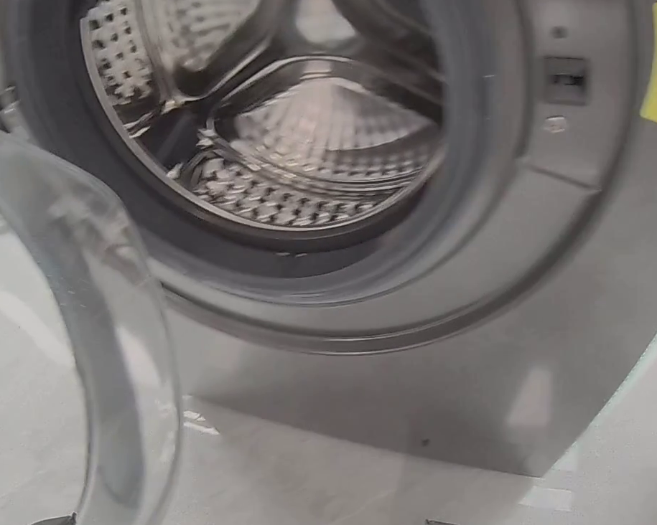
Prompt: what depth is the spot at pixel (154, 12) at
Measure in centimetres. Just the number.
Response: 44.3

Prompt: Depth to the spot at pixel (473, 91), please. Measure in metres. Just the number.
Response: 0.171

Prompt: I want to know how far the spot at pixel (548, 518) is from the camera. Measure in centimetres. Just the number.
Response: 38.0

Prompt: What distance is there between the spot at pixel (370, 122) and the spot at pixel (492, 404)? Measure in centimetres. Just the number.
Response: 35.7

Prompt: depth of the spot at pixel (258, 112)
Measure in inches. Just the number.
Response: 20.6

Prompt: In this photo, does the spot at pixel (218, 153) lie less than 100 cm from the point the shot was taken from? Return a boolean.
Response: true

